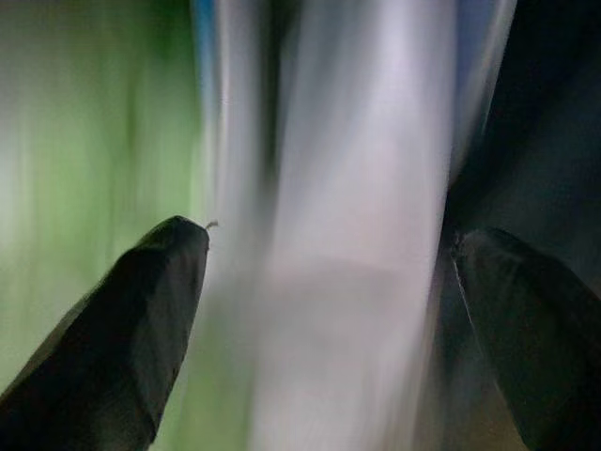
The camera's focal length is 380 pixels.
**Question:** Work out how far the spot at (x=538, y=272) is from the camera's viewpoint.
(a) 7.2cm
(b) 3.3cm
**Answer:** a

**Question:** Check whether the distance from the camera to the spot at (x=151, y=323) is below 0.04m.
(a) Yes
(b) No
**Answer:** b

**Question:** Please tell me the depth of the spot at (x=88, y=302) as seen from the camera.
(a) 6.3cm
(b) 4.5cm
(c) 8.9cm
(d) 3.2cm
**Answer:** a

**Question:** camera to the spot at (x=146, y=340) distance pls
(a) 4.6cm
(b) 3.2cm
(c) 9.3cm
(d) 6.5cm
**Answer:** d

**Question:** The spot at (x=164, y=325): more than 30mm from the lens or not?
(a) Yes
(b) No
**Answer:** a

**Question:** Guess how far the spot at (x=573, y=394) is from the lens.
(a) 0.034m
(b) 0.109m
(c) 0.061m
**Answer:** c

